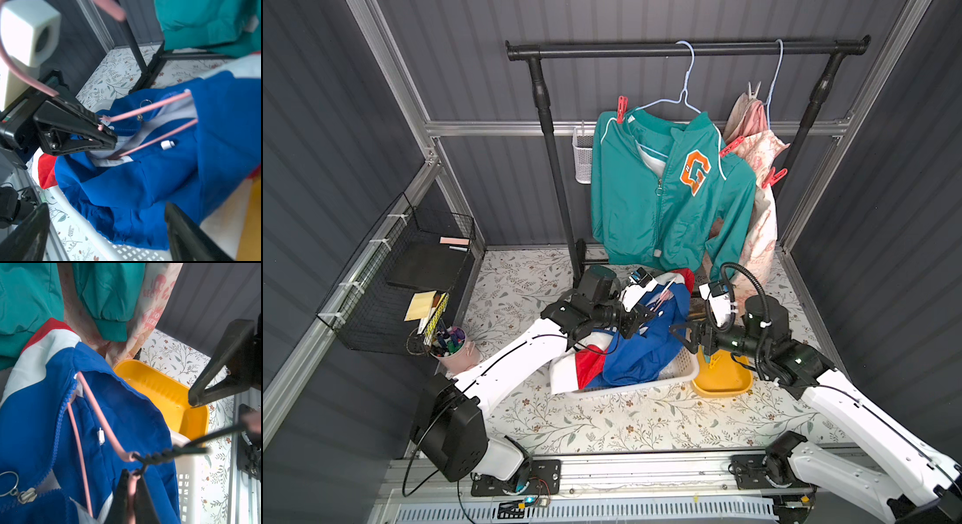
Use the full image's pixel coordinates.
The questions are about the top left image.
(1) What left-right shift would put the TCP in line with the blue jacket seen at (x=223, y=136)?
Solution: Close to 9.7 cm to the right.
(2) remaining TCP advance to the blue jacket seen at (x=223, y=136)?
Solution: 4.8 cm in the pointing direction.
